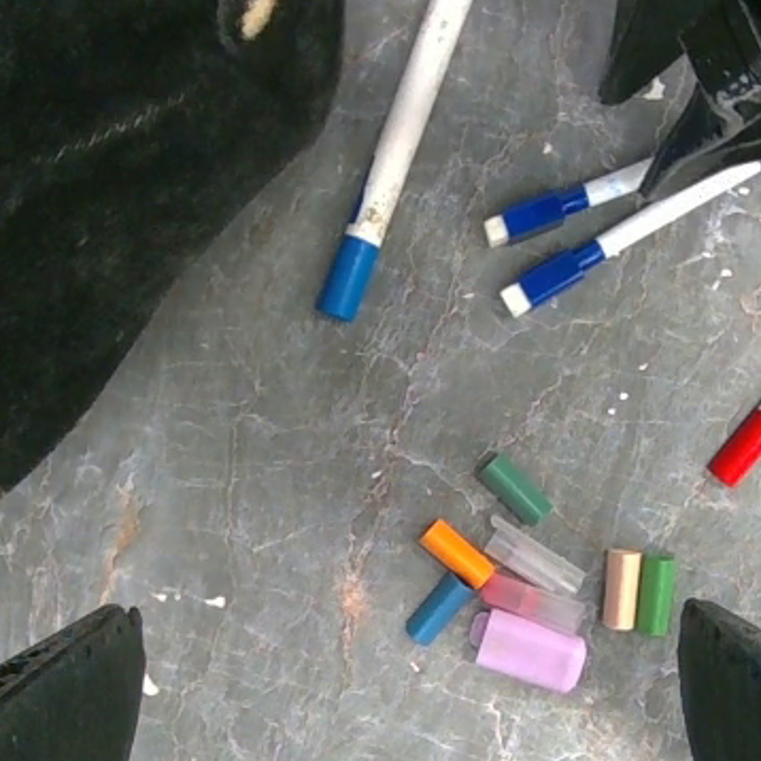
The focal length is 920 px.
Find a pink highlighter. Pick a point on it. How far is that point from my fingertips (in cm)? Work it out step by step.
Where the fingertips would meet: at (406, 621), depth ≈ 14.9 cm
Pink highlighter: at (532, 653), depth ≈ 35.3 cm
Forward = object depth − fingertip depth = 35.3 − 14.9 = 20.4 cm
Right of the fingertips ≈ 4.6 cm
Down from the fingertips ≈ 3.8 cm
Straight-line distance = √(forward² + right² + down²) = √(20.4² + 4.6² + 3.8²) = 21.3 cm
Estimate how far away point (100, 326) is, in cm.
27.3
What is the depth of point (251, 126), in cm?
27.3
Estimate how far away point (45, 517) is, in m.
0.388
